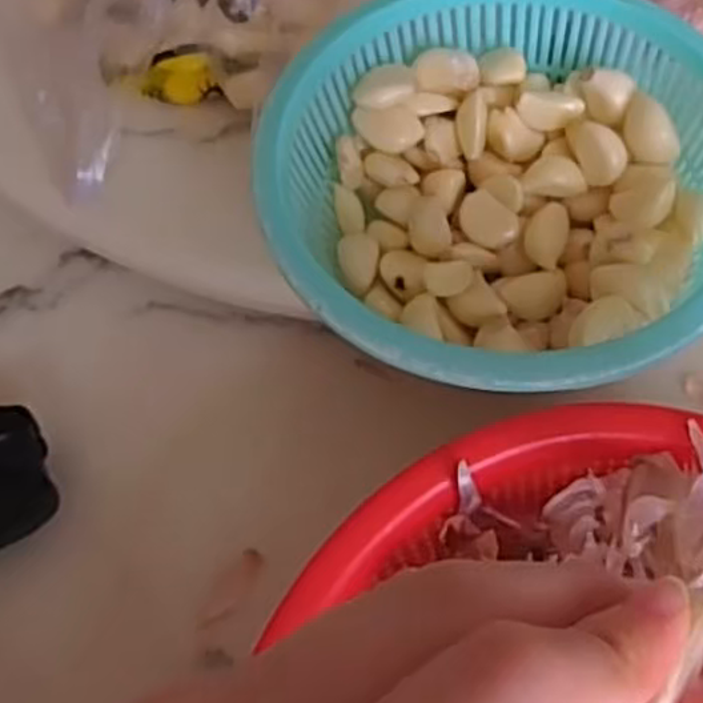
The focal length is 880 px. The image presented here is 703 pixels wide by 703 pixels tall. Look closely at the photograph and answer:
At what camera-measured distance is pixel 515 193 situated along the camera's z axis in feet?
1.12

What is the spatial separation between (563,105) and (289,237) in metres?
0.14

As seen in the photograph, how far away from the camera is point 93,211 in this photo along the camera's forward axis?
0.43m

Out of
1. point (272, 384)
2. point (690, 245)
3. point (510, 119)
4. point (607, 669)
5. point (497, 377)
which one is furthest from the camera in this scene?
point (272, 384)

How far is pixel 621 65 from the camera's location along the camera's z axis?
0.35 m

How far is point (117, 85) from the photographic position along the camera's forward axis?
43.5 cm

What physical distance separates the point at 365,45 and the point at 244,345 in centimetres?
14.9

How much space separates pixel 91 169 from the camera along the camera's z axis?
0.39 m

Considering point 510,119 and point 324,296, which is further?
point 510,119

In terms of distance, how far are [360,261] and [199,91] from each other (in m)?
0.14

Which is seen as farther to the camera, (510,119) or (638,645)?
(510,119)

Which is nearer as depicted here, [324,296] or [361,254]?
[324,296]

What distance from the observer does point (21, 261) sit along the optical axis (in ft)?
1.49

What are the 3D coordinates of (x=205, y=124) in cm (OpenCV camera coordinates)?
(-7.0, -11.3, 43.8)

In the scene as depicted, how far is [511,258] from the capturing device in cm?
35.5

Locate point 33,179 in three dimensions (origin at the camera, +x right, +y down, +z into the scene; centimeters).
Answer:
(-14.3, -8.3, 43.4)

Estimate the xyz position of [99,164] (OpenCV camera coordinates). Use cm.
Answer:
(-10.5, -8.3, 39.5)

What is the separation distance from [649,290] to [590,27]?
12.3cm

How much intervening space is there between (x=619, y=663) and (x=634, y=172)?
10.33 inches

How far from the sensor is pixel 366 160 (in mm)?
360

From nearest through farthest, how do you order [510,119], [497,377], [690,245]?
[497,377] → [690,245] → [510,119]

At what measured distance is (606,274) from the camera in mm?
316
